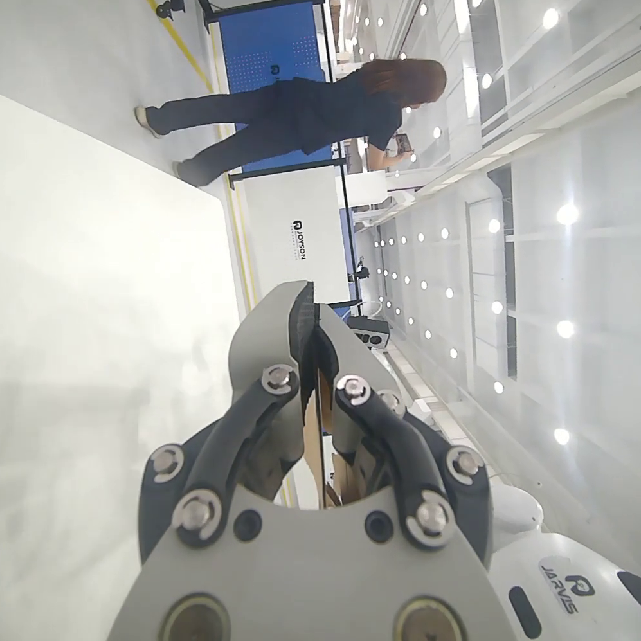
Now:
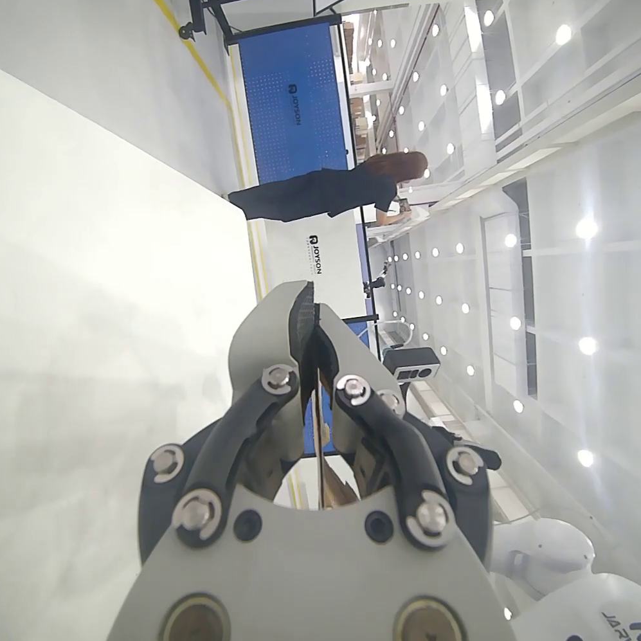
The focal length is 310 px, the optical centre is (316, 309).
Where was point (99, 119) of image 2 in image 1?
[75, 105]
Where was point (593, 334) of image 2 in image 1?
[572, 317]
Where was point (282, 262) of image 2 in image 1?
[266, 247]
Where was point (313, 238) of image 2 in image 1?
[297, 223]
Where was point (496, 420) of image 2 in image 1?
[477, 401]
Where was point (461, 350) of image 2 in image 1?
[445, 334]
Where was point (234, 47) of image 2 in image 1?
[215, 25]
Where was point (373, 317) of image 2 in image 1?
[357, 302]
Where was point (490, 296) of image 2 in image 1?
[474, 281]
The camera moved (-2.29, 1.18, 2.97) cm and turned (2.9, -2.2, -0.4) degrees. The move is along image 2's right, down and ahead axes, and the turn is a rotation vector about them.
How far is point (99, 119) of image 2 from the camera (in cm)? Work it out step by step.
Match in image 1: (75, 105)
Lens distortion: too large to triangulate
Estimated depth ≈ 113.7 cm
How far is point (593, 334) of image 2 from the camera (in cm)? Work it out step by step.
Match in image 1: (572, 317)
Lens distortion: too large to triangulate
Estimated depth ≈ 379.6 cm
